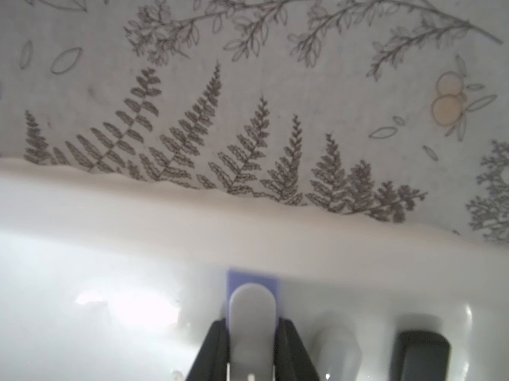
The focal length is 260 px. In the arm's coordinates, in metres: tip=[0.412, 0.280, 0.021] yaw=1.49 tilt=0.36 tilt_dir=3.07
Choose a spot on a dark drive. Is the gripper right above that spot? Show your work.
Dark drive: at (418, 367)
Going straight down, the gripper lands at: (253, 334)
Gap right in the picture ≈ 0.059 m
Gap up in the picture ≈ -0.008 m
Picture right, in the arm's axes = (cos(yaw), sin(yaw)) = (cos(1.49), sin(1.49)) = (0.081, 0.997)
Picture up, in the arm's axes = (-sin(yaw), cos(yaw)) = (-0.997, 0.081)
Move = gap right · picture right + gap up · picture up = 0.059 · (0.081, 0.997) + (-0.008) · (-0.997, 0.081) = (0.013, 0.058) m
New position = tip + move = (0.412, 0.280) + (0.013, 0.058) = (0.425, 0.338) m
Length of the move = √(0.013² + 0.058²) = 0.059 m
Lined up (within 0.02 m)? 0.059 ≥ 0.02, so no
